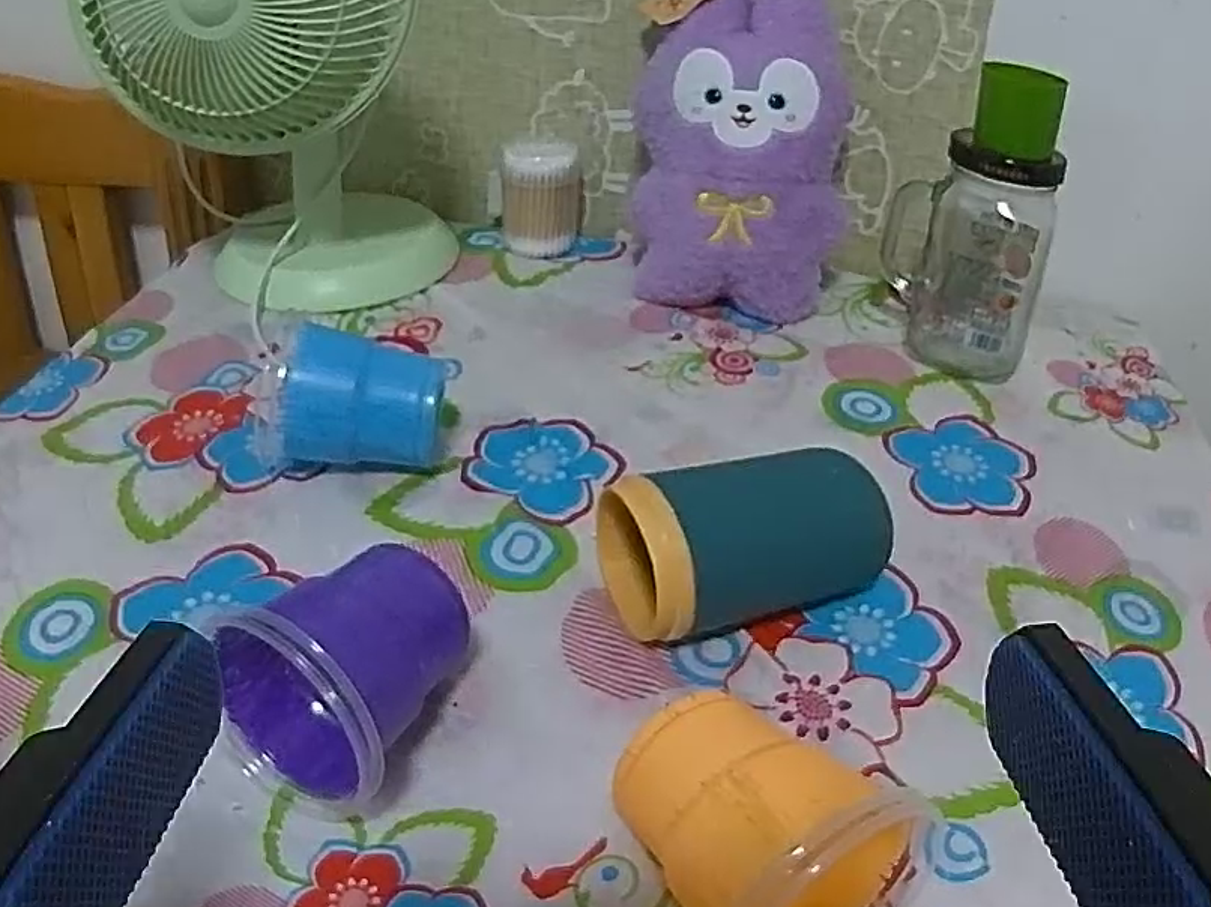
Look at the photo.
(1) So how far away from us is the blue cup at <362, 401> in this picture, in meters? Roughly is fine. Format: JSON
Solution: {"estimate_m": 0.41}
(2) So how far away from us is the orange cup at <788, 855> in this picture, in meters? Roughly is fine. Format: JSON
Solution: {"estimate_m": 0.20}
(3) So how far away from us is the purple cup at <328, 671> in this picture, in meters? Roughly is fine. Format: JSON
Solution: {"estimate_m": 0.25}
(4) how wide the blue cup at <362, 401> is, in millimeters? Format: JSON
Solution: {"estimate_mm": 74}
